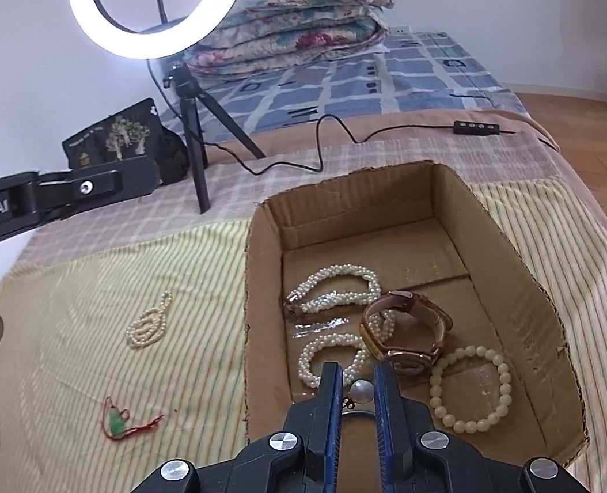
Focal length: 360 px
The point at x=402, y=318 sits 25.1 centimeters from the camera.
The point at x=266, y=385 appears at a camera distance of 19.9 centimeters.
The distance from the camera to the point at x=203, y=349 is 28.0 centimeters.
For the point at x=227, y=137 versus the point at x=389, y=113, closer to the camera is the point at x=389, y=113.
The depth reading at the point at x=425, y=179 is 30.0 centimeters.
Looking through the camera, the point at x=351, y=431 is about 19.7 centimeters away.
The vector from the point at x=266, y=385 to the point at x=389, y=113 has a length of 48.8 centimeters.
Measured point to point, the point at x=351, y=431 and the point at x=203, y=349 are 14.4 centimeters apart.
